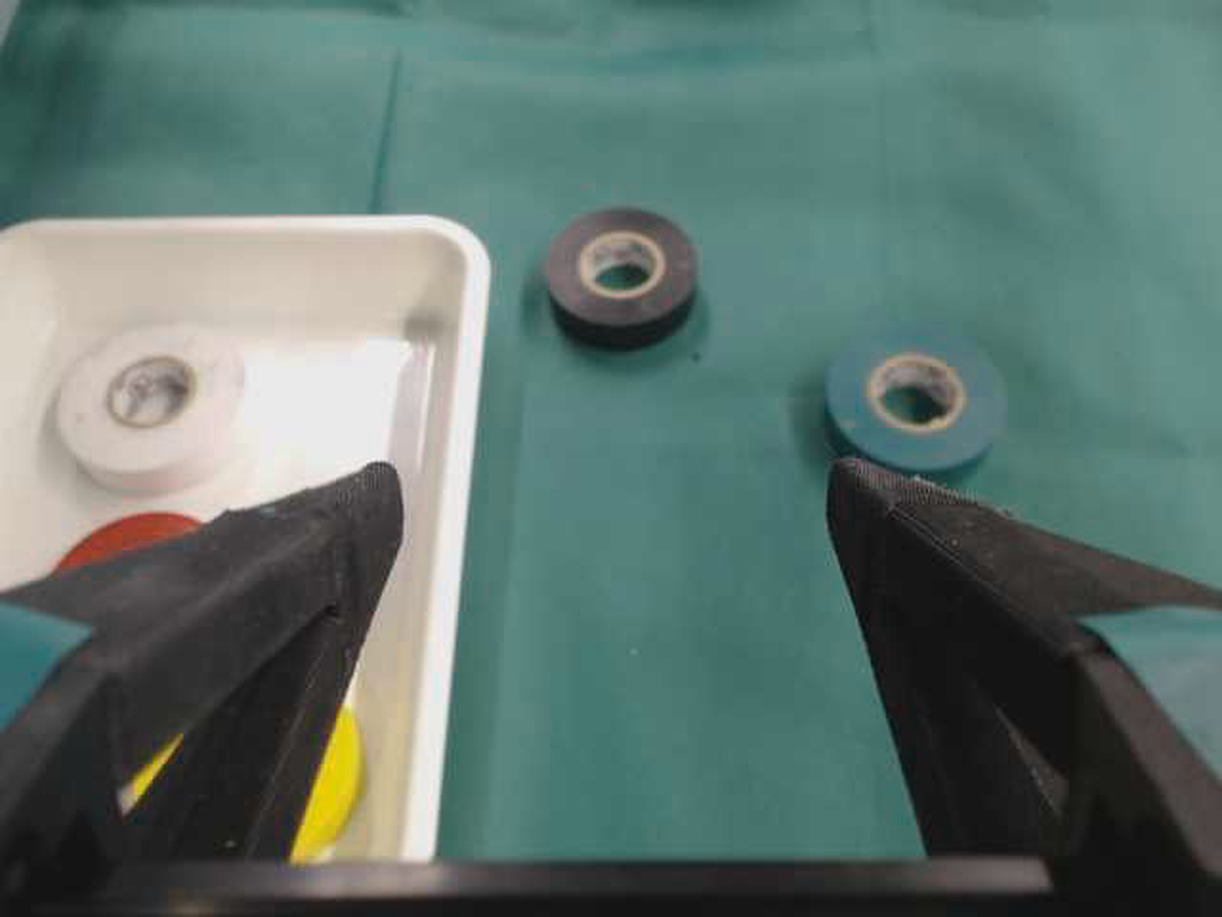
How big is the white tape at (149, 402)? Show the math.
True size: about 7.4 cm
Edges: (58, 408), (237, 408)
Size in the image = 237 - 58 = 179 px
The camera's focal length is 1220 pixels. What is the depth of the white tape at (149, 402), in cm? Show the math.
Depth = focal length * true size / size in the image = 1220 * 7.4 / 179 = 50.4 cm
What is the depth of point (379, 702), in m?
0.445
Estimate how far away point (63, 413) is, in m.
0.498
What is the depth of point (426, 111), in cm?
60.7
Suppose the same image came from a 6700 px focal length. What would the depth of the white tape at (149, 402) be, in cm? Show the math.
Depth = focal length * true size / size in the image = 6700 * 7.4 / 179 = 277.0 cm
